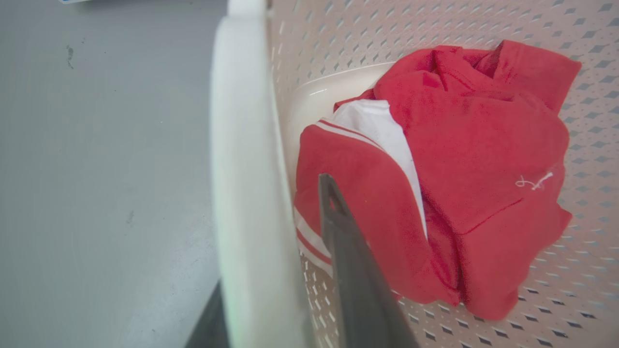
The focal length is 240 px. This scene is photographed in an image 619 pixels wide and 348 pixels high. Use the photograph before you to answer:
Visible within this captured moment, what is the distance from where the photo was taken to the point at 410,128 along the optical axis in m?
0.199

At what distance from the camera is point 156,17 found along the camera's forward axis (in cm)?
40.6

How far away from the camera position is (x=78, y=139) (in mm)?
377

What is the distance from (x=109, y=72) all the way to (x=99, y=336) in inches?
15.86

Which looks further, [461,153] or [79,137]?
[79,137]

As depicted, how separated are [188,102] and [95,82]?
0.157 metres

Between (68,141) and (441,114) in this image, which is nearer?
(441,114)

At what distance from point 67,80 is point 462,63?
22.82 inches

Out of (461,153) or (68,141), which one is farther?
(68,141)

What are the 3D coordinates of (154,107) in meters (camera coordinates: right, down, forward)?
(-0.262, -0.103, 0.399)

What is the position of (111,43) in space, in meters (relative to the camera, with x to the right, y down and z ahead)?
(-0.339, -0.214, 0.392)

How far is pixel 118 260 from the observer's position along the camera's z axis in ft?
1.222

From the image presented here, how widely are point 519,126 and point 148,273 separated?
0.520 metres

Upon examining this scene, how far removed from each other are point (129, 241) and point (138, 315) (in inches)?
4.83

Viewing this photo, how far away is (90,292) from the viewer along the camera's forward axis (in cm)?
36.2

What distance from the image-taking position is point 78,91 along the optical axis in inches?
14.95

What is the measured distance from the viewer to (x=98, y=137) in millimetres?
382

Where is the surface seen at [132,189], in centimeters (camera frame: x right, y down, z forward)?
(-29.1, 3.7, 38.4)

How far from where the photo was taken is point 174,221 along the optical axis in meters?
0.388

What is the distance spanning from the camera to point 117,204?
0.379 m

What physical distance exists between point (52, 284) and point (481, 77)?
0.661m
